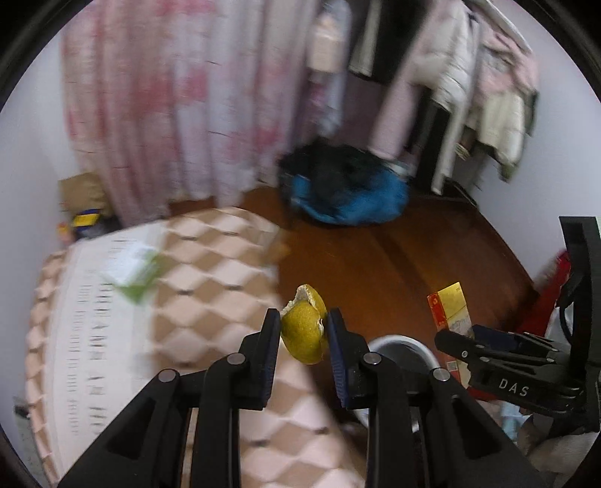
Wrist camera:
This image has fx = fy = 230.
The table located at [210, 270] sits 37 cm from the camera.
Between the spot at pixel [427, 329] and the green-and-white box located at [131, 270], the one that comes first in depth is the green-and-white box located at [131, 270].
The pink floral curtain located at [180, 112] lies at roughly 72 cm from the camera.
